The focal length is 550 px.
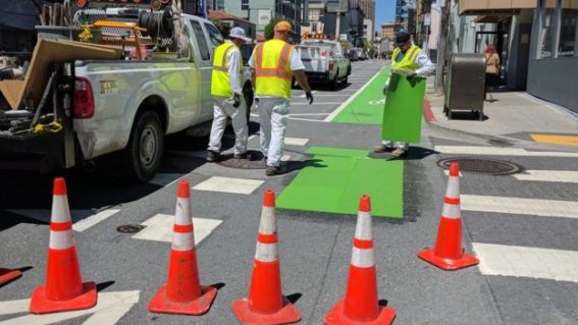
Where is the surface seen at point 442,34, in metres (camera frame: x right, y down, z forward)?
(5.46, -4.56, 19.33)

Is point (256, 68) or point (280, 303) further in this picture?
point (256, 68)

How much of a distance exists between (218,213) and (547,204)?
3.58m

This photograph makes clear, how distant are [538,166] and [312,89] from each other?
1424 centimetres

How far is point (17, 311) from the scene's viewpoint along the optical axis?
359cm

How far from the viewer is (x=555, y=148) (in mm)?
9504

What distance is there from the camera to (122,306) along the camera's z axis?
364cm

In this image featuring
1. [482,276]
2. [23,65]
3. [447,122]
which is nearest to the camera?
[482,276]

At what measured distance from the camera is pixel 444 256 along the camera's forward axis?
4.31 meters

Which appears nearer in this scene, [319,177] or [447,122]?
[319,177]

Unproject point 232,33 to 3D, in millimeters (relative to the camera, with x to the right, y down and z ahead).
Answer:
(-805, -1862, 7920)

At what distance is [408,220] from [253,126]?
6613mm

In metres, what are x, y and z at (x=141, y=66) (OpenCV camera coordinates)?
(-1.66, -1.08, 6.24)

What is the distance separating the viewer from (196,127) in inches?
331

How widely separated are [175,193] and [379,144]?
4.65 metres

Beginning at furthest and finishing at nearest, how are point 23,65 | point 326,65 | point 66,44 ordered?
point 326,65 → point 23,65 → point 66,44

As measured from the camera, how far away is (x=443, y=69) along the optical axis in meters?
20.0

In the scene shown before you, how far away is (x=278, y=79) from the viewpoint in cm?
710

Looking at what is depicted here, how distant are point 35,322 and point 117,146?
273 cm

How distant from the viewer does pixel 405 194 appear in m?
6.39

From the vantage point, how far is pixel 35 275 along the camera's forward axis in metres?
4.12

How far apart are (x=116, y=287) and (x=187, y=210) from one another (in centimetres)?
93

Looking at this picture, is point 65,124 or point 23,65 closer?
point 65,124
